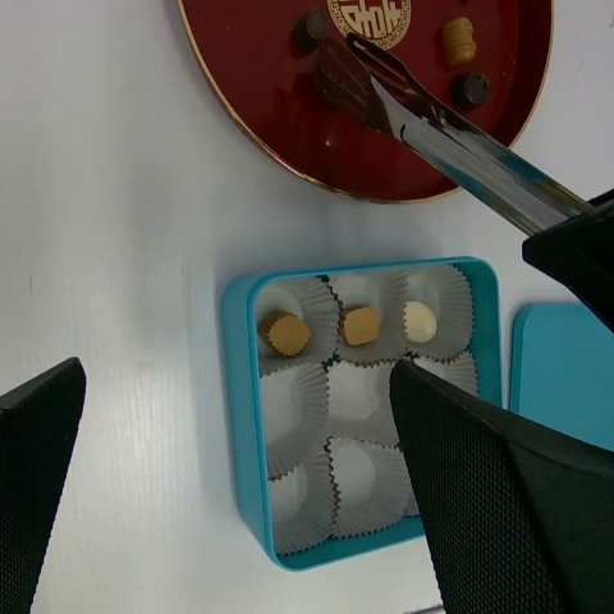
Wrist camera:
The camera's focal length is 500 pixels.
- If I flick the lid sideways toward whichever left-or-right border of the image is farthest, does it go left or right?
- left
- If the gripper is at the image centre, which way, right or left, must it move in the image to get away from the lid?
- left
